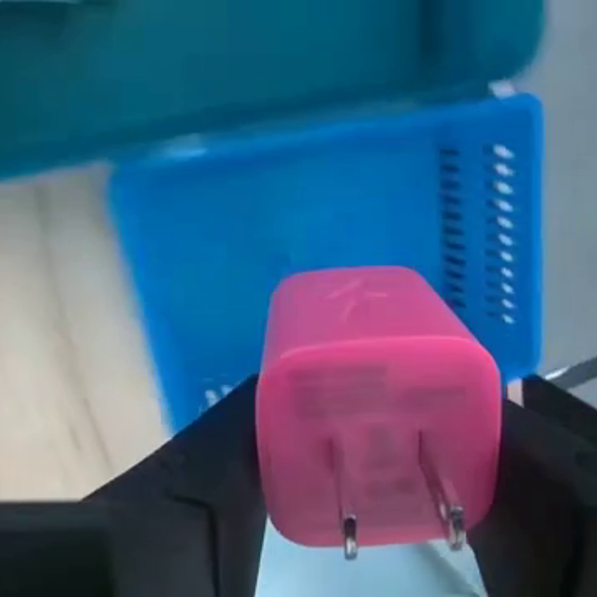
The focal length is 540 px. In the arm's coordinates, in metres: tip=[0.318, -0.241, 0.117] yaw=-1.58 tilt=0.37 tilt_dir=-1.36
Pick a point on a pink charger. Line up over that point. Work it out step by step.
Pink charger: pixel (378, 408)
Going straight down, the gripper lands at: (227, 268)
Error right in the image ≈ -0.013 m (measured in the arm's xy plane; from this camera angle, the point appears right of the landing spot)
Error up in the image ≈ 0.015 m (measured in the arm's xy plane; from this camera angle, the point appears below the landing spot)
Image right, in the arm's axes = (cos(yaw), sin(yaw)) = (cos(-1.58), sin(-1.58)) = (-0.009, -1.000)
Image up, in the arm's axes = (-sin(yaw), cos(yaw)) = (1.000, -0.009)
Move = error right × image right + error up × image up = -0.013 × (-0.009, -1.000) + 0.015 × (1.000, -0.009) = (0.015, 0.013) m
New position = tip + move = (0.318, -0.241) + (0.015, 0.013) = (0.333, -0.228) m
Distance to move = √(0.015² + 0.013²) = 0.01985 m
Lined up to begin with (within 0.02 m)? 0.01985 < 0.02, so yes
